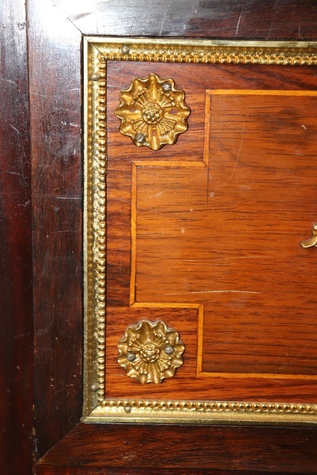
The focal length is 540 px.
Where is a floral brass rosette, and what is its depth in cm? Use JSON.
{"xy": [152, 112], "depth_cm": 28.3}
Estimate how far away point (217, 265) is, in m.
0.291
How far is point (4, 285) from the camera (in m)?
0.292
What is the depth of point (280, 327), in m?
0.294
